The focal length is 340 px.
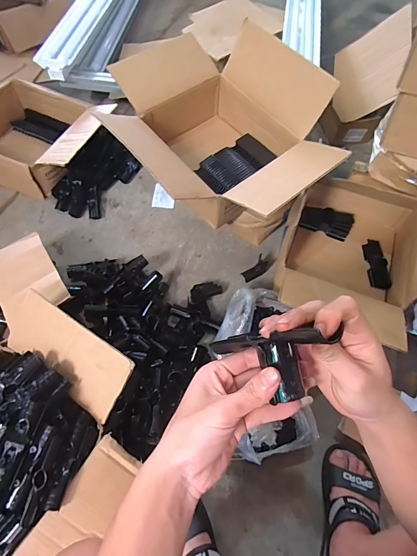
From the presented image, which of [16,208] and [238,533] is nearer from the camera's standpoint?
[238,533]

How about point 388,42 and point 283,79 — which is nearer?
point 283,79

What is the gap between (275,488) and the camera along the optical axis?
0.696 m

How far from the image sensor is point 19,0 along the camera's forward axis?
4.368 ft

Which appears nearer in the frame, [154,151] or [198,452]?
[198,452]

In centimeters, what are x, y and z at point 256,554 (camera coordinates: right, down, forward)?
(9.1, 52.4, 64.6)

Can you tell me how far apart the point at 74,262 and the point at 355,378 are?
0.810 metres

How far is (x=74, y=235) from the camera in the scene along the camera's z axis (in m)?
0.990

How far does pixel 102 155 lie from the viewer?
3.507 ft

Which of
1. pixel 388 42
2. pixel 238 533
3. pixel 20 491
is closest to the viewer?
pixel 20 491

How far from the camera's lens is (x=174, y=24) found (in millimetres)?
1468

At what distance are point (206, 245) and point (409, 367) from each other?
589 mm

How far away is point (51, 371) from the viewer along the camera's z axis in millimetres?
607

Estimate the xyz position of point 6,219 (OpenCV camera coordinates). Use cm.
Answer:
(-60.3, -17.4, 101.6)

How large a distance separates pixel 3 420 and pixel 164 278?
483mm

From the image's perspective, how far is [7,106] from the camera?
114.0 centimetres

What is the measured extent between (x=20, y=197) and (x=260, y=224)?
0.751m

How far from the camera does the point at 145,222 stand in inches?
39.69

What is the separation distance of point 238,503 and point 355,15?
1.942 meters

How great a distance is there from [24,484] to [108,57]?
55.44 inches

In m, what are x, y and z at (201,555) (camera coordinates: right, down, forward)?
(-0.012, 0.473, 0.581)

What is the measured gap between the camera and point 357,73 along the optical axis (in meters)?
1.089

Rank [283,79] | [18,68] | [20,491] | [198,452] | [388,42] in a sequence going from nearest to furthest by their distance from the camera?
[198,452]
[20,491]
[283,79]
[388,42]
[18,68]
